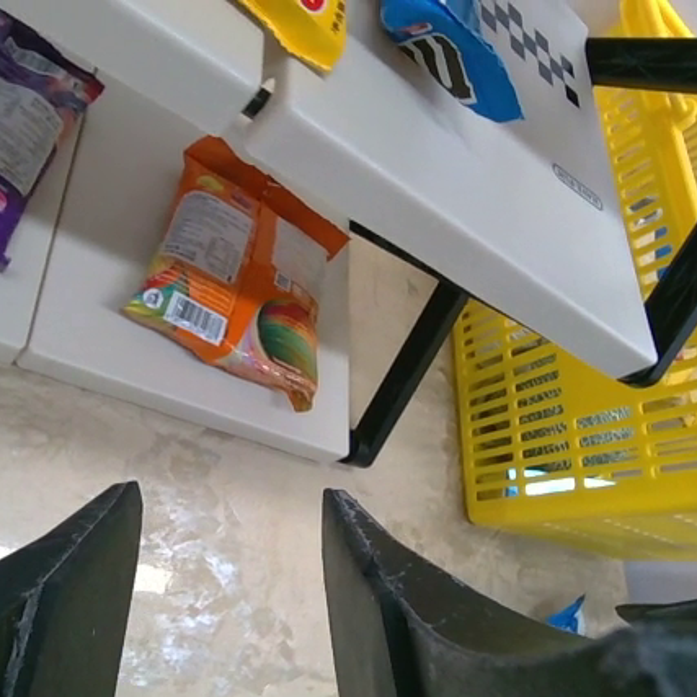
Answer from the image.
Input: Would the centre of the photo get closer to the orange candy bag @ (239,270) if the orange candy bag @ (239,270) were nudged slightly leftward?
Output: No
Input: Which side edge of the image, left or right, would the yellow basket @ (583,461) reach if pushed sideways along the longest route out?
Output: Left
